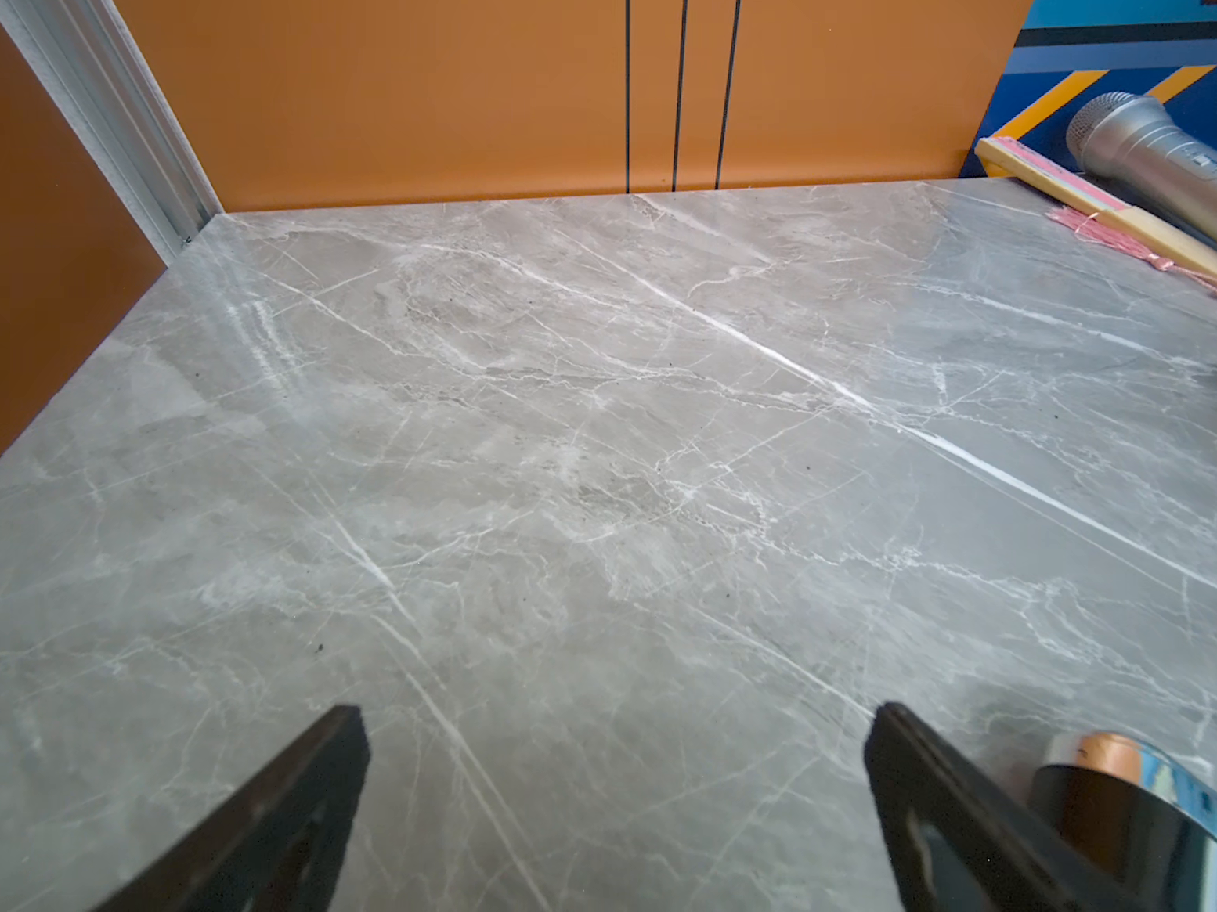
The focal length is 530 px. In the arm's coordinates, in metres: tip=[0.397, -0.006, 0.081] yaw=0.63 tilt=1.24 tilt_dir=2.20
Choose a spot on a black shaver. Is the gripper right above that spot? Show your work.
Black shaver: pixel (1154, 819)
Where the gripper would land: (621, 816)
Offset right in the image ≈ 0.116 m
Offset up in the image ≈ -0.007 m
Image right, in the arm's axes = (cos(yaw), sin(yaw)) = (cos(0.63), sin(0.63)) = (0.808, 0.589)
Image up, in the arm's axes = (-sin(yaw), cos(yaw)) = (-0.589, 0.808)
Move = offset right × image right + offset up × image up = 0.116 × (0.808, 0.589) + (-0.007) × (-0.589, 0.808) = (0.098, 0.063) m
New position = tip + move = (0.397, -0.006) + (0.098, 0.063) = (0.495, 0.057) m
Distance to move = √(0.098² + 0.063²) = 0.117 m
Lined up (within 0.02 m)? 0.117 ≥ 0.02, so no
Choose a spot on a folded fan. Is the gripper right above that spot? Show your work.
Folded fan: pixel (1139, 225)
Where the gripper would land: (621, 816)
Offset right in the image ≈ 0.323 m
Offset up in the image ≈ 0.284 m
Image right, in the arm's axes = (cos(yaw), sin(yaw)) = (cos(0.63), sin(0.63)) = (0.808, 0.589)
Image up, in the arm's axes = (-sin(yaw), cos(yaw)) = (-0.589, 0.808)
Move = offset right × image right + offset up × image up = 0.323 × (0.808, 0.589) + 0.284 × (-0.589, 0.808) = (0.094, 0.420) m
New position = tip + move = (0.397, -0.006) + (0.094, 0.420) = (0.491, 0.414) m
Distance to move = √(0.094² + 0.420²) = 0.430 m
Lined up (within 0.02 m)? 0.430 ≥ 0.02, so no
